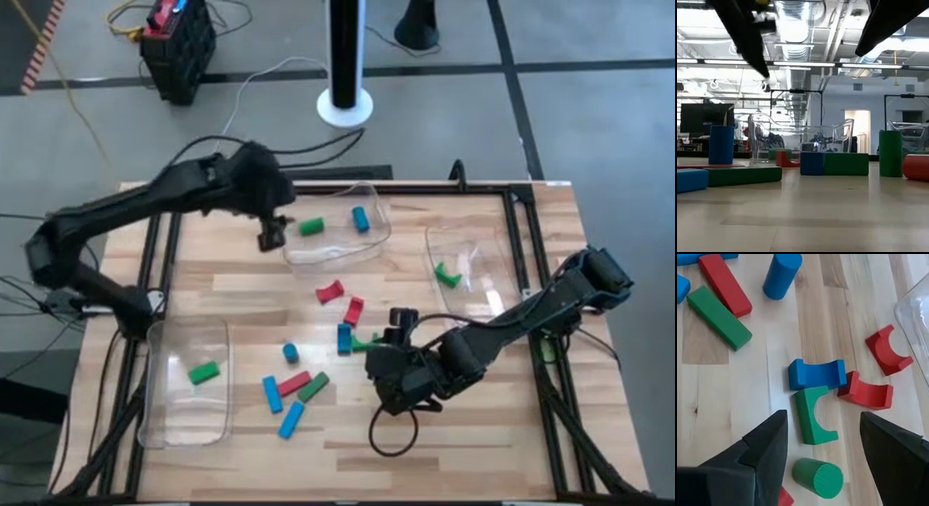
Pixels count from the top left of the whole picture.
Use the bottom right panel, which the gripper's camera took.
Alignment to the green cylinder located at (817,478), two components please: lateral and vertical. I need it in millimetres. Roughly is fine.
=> left by 2, then down by 91
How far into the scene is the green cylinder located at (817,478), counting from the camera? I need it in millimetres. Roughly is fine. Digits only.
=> 194
